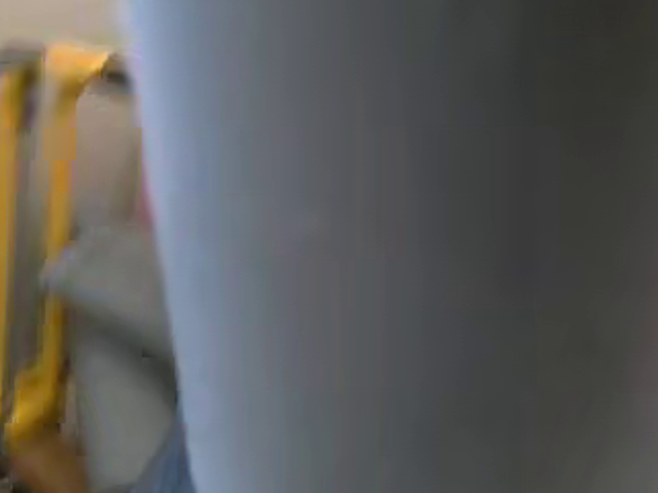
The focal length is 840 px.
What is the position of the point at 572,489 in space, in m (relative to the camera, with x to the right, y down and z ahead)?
(0.020, 0.020, 0.072)

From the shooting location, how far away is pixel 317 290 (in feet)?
0.23

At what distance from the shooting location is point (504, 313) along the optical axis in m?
0.07

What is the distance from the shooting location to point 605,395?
0.07 meters

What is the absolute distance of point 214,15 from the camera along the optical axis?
2.51 inches

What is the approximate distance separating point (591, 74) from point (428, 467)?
35mm

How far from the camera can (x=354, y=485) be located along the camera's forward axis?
0.244ft

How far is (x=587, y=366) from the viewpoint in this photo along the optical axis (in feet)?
0.22

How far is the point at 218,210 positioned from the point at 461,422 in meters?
0.03

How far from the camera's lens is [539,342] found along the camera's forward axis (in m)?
0.07

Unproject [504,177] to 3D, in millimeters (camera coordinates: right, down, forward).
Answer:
(13, -5, 62)

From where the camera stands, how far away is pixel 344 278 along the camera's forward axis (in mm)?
67

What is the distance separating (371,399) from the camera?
7.1cm

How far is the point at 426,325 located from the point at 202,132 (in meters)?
0.02

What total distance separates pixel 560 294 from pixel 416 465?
1.9 centimetres

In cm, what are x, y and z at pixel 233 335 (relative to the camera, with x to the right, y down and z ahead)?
(-0.9, 0.8, 7.7)

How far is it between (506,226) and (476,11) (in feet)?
0.05
